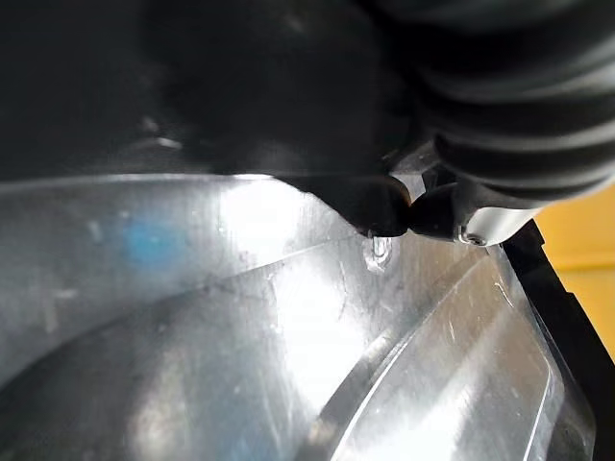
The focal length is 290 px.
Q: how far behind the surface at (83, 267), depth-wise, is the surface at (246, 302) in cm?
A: 2.3 centimeters.
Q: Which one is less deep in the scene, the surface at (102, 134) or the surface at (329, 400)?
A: The surface at (102, 134).
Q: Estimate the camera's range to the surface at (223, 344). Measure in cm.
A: 8.0 centimeters.
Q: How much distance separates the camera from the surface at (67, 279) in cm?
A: 6.1 centimeters.
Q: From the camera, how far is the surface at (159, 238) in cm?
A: 7.2 centimeters.
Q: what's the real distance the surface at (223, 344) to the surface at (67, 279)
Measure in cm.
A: 3.9 centimeters.
